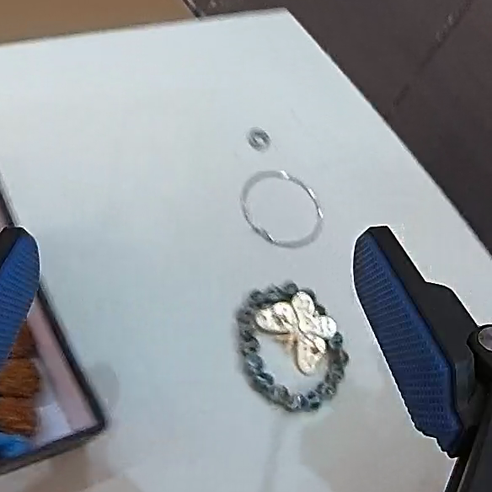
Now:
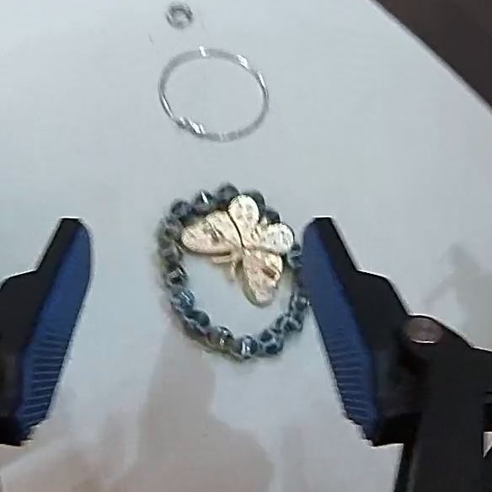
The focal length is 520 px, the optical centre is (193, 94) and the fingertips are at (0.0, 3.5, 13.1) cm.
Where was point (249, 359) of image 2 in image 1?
[299, 411]
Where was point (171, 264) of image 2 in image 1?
[248, 337]
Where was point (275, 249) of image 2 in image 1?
[322, 334]
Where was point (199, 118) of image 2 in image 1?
[270, 227]
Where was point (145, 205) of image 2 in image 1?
[228, 289]
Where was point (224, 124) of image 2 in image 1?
[289, 234]
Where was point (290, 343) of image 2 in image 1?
[326, 403]
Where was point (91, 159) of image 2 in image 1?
[189, 248]
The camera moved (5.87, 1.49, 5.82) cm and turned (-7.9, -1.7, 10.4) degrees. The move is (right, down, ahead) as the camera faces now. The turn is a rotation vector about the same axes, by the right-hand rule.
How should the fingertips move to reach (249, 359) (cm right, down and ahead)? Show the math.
Same point in image 1: (299, 411)
Lens distortion: too large to triangulate
Estimated depth ≈ 16.3 cm
Right of the camera ≈ 1.9 cm
Down from the camera ≈ 9.2 cm
Offset = (right, down, depth) − fingertips = (1.9, 9.2, 16.3) − (0.0, 3.5, 13.1) = (1.9, 5.7, 3.2) cm
Would closing now pinch that exact spot? no
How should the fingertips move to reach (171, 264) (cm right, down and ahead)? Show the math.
Same point in image 1: (248, 337)
Lens distortion: too large to triangulate
Estimated depth ≈ 17.9 cm
Right of the camera ≈ -0.8 cm
Down from the camera ≈ 6.1 cm
Offset = (right, down, depth) − fingertips = (-0.8, 6.1, 17.9) − (0.0, 3.5, 13.1) = (-0.8, 2.6, 4.8) cm
Would closing now pinch that exact spot? no
